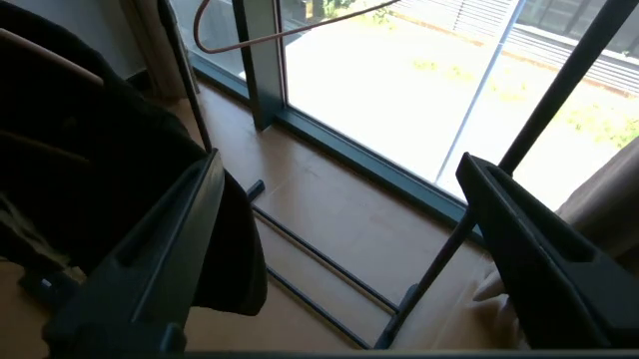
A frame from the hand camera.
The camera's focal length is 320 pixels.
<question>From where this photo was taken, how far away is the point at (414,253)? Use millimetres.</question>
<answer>1140</answer>
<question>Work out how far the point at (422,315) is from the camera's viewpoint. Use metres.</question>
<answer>1.018</answer>
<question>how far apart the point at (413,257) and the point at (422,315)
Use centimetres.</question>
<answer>19.3</answer>
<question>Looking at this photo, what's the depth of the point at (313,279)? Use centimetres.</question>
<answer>109.4</answer>
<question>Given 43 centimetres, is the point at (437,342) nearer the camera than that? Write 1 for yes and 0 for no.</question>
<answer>0</answer>
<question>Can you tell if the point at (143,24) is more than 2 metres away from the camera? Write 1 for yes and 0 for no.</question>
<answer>0</answer>
